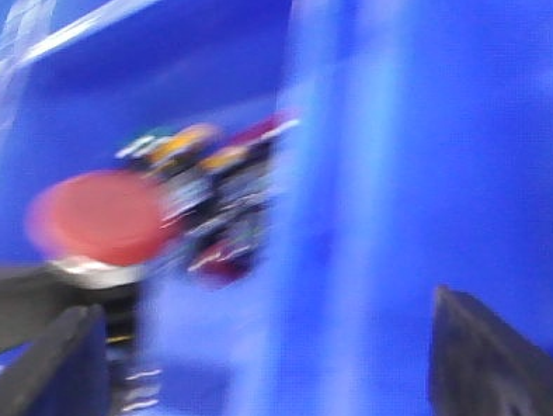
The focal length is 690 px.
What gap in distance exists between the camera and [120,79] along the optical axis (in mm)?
675

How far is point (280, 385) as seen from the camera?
0.314 meters

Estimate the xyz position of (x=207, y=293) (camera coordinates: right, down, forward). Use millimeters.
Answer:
(-62, 75, 615)

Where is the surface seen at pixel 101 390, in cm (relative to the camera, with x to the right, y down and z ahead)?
(-2.8, 2.9, 11.2)

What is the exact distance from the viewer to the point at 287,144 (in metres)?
0.355

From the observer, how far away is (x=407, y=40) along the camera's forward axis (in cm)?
32.5

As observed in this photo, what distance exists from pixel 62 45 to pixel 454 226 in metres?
0.444

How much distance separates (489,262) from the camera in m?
0.349

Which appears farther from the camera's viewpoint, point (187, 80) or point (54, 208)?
point (187, 80)

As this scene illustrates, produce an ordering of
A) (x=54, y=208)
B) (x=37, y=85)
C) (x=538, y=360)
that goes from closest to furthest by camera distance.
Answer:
(x=538, y=360) < (x=54, y=208) < (x=37, y=85)

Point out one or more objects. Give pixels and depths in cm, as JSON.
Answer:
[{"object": "red cap", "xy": [97, 217], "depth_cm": 19.6}]

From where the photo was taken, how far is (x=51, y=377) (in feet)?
0.297

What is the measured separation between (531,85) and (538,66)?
0.77 inches

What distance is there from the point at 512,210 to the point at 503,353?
0.976 ft

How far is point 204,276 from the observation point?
61.2 cm

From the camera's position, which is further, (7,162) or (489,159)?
(7,162)

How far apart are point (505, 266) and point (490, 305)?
0.027 metres

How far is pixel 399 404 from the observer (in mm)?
283
